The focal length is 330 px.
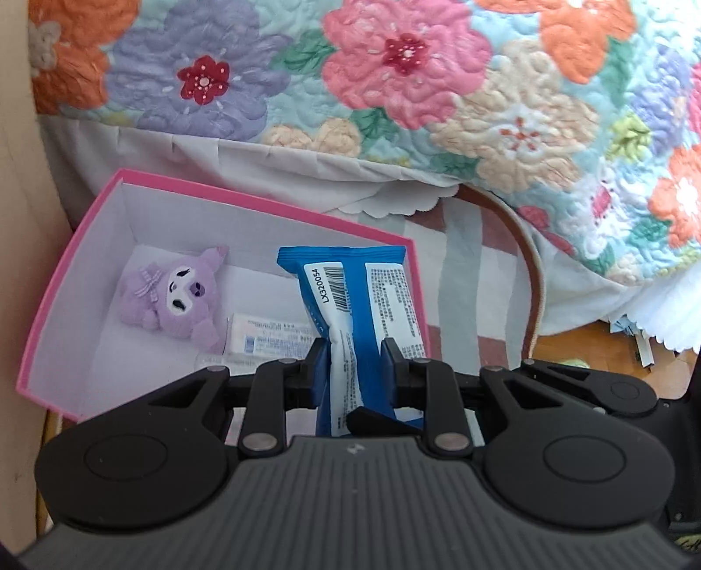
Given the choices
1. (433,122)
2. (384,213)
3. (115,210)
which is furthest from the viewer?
(384,213)

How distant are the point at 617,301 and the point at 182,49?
0.628 m

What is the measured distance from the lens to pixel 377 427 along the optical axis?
0.129 m

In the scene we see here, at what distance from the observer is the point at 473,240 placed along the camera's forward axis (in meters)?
0.440

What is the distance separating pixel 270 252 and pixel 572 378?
27.7 cm

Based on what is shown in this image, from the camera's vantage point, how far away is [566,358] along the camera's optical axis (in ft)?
1.565

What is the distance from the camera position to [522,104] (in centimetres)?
23.7

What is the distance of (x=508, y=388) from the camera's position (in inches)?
3.45

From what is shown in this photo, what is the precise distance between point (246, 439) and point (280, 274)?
0.966 ft

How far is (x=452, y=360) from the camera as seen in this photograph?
0.379 m

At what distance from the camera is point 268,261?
330mm

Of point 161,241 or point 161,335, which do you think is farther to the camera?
point 161,241

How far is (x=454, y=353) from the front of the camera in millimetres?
387

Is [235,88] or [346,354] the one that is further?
[235,88]

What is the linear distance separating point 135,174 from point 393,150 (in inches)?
10.26

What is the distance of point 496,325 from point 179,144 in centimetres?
45.0

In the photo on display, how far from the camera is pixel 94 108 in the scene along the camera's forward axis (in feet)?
0.596

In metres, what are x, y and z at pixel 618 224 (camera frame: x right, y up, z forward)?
(0.347, 0.060, 0.321)

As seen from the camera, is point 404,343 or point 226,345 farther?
point 226,345

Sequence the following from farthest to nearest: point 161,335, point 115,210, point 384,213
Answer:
point 384,213
point 161,335
point 115,210

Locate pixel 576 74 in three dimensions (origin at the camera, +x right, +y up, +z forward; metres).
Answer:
(0.190, 0.166, 0.192)

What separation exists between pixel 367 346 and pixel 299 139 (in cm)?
23.5

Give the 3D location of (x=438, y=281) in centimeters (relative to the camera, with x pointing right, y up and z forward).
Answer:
(11.5, -1.5, 43.0)
